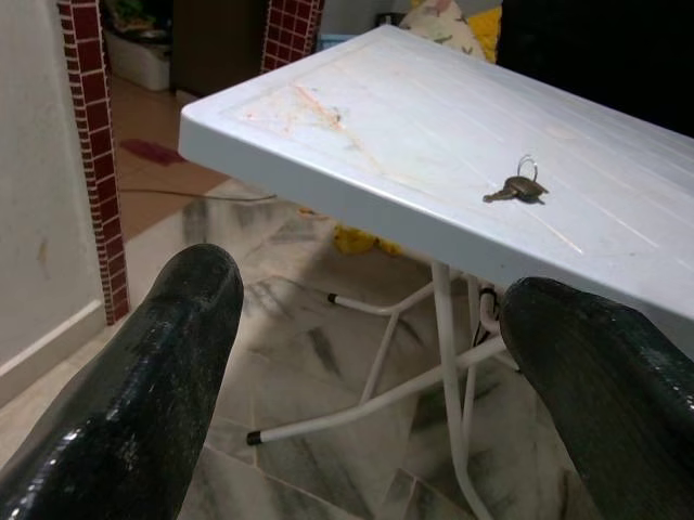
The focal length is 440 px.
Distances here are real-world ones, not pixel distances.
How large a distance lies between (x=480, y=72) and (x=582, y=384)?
91.5cm

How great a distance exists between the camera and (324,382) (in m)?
1.025

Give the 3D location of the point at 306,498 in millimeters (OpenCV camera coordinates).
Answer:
(-82, 469, 847)

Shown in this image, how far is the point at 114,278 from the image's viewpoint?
3.135ft

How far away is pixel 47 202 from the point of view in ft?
2.524

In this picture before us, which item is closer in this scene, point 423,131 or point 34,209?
point 423,131

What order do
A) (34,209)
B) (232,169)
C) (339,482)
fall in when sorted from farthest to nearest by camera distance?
1. (339,482)
2. (34,209)
3. (232,169)

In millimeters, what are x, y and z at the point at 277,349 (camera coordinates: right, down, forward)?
(-173, 223, 1065)

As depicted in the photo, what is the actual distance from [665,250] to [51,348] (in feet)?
3.399

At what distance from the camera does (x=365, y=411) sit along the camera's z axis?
0.855 meters

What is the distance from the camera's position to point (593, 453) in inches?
2.84

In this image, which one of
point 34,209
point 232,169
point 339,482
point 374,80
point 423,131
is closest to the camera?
point 232,169

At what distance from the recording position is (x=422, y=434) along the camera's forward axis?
39.03 inches

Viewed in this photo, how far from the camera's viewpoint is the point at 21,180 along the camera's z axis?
708mm

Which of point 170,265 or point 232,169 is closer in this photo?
point 170,265

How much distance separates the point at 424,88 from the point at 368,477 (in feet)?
2.460

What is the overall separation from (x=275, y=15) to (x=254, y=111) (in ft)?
3.739

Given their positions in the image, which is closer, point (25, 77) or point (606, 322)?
point (606, 322)

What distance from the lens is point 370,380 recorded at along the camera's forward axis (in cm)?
91.2

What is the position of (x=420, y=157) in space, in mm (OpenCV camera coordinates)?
(72, -100, 440)

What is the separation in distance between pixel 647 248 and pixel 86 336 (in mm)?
1031

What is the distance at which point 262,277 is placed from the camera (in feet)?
4.071

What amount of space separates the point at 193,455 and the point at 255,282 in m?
1.173
